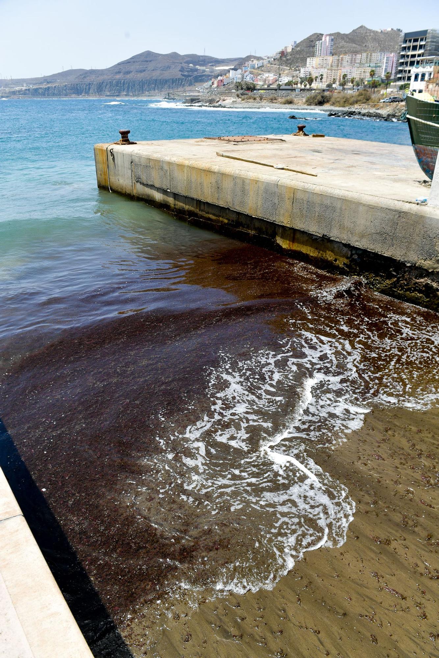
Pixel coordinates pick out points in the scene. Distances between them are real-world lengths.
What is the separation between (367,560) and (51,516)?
194 cm

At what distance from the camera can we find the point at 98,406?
13.1 ft

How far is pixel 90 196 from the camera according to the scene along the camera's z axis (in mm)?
12953

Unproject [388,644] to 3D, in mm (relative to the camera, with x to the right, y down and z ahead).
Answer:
(808, 1508, 2180)

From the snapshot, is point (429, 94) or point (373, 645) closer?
point (373, 645)

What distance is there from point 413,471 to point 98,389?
2.75 metres

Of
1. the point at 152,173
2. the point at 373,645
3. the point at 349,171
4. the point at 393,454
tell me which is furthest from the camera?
the point at 152,173

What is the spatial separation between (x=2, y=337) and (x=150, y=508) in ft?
10.8

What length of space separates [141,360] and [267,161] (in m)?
5.90

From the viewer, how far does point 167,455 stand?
3.39m

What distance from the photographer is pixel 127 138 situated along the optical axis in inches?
490

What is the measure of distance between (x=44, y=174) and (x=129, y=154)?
25.9ft

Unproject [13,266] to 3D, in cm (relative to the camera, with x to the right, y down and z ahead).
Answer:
(-355, -107, 789)

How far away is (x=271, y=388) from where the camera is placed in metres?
4.22

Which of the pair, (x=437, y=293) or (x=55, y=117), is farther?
(x=55, y=117)

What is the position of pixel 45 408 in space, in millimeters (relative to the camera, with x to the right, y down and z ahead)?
(-1519, 694, 3982)

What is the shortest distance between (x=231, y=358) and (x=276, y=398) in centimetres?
83

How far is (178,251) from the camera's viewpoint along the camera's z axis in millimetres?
8328

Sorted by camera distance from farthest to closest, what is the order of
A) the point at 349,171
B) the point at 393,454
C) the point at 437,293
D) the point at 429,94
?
the point at 349,171, the point at 429,94, the point at 437,293, the point at 393,454

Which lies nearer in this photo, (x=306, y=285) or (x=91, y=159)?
(x=306, y=285)

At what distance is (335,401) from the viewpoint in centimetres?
404

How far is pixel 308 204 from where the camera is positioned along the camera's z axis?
686 centimetres

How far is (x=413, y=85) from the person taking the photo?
22.5 feet
